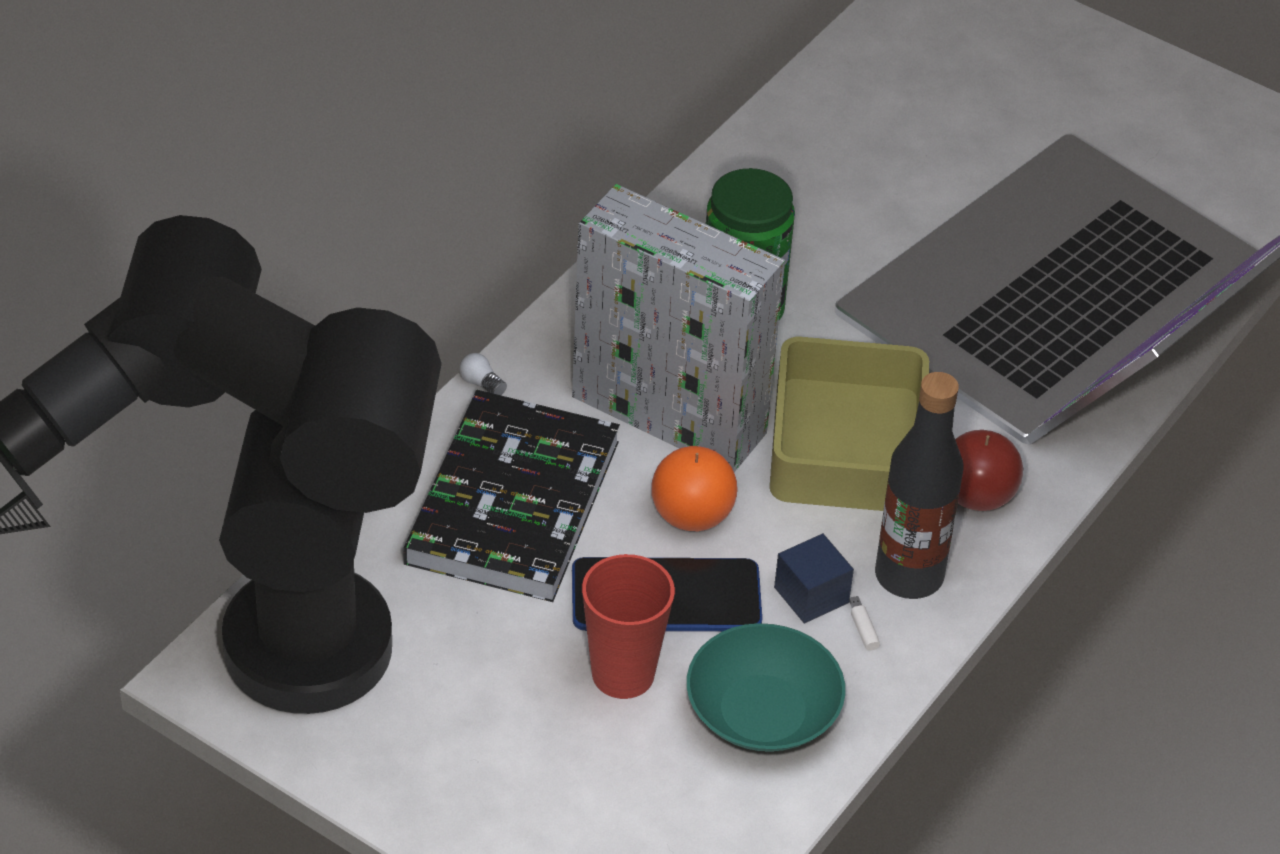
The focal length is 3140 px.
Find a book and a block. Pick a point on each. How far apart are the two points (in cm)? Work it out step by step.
Book: pixel (512, 495), depth ≈ 269.8 cm
Block: pixel (813, 578), depth ≈ 261.8 cm
Offset in the image plane ≈ 26.3 cm
Depth offset = 269.8 − 261.8 = 8.0 cm
Total distance = √(offset in the image plane² + depth offset²) = √(26.3² + 8.0²) = 27.5 cm
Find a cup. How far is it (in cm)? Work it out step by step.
Location: (626, 622)
Opposite edges: (628, 554), (628, 698)
Size in pixels = 698 − 554 = 144 px
Actual size ≈ 12.1 cm
Distance = focal length × actual size / size in pixels = 3140 × 12.1 / 144 = 263.8 cm
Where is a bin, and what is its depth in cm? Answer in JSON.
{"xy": [841, 419], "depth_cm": 280.4}
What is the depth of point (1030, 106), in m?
3.11
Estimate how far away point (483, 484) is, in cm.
270.5
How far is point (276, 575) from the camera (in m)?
2.45
